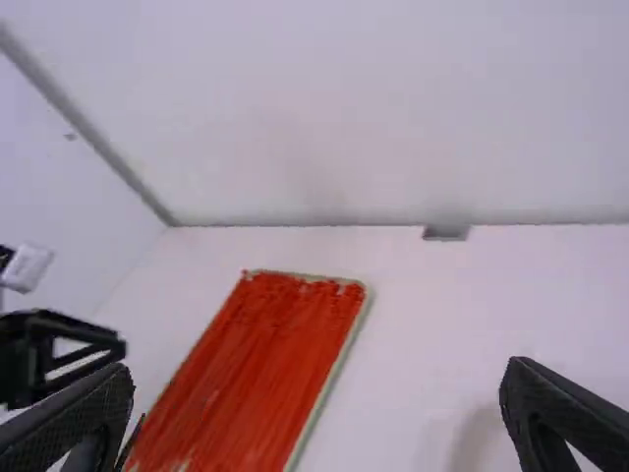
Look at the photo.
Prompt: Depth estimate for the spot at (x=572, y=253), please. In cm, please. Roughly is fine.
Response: 45 centimetres

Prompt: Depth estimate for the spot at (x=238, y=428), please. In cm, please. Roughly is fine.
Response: 47 centimetres

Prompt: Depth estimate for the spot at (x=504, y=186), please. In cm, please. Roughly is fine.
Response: 50 centimetres

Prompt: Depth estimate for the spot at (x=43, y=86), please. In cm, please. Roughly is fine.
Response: 80 centimetres

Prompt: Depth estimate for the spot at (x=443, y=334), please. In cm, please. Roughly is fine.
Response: 45 centimetres

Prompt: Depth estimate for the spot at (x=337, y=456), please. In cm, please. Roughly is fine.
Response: 40 centimetres

